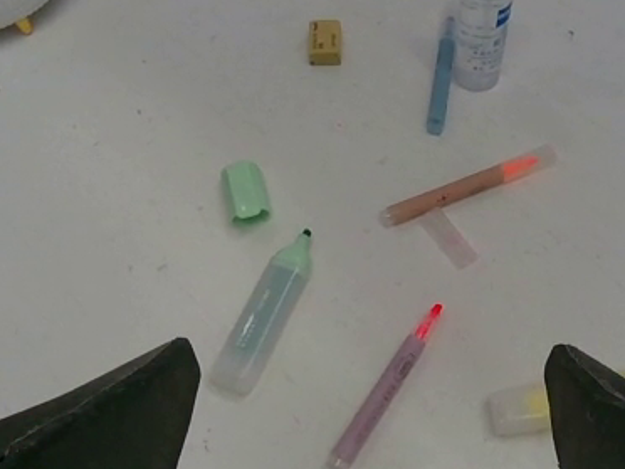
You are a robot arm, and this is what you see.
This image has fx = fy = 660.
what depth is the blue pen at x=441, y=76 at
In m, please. 0.452 m
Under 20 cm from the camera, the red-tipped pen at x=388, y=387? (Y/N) N
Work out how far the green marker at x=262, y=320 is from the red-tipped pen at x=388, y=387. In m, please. 0.078 m
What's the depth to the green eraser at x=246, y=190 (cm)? 40.5 cm
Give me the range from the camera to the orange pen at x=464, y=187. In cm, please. 39.9 cm
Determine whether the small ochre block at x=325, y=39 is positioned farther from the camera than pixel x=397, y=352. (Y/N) Y
